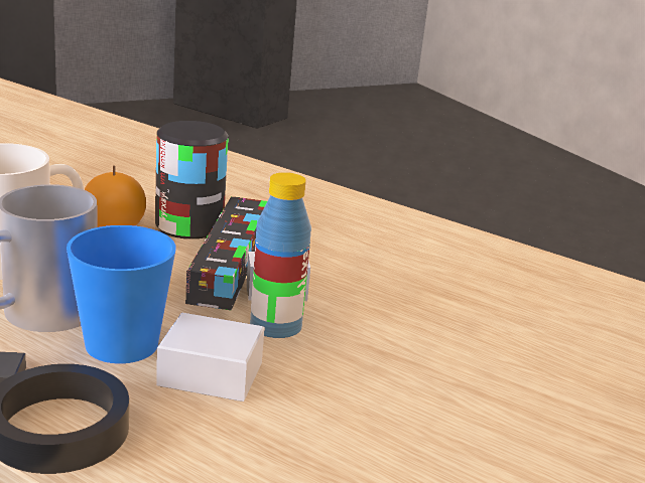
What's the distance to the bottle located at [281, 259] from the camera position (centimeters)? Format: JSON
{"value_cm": 75.8}
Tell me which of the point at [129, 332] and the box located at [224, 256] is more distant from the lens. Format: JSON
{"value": "box located at [224, 256]"}
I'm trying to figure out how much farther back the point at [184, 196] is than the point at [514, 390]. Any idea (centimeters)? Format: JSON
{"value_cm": 18.6}
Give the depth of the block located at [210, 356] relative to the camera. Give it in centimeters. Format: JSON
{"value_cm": 68.6}
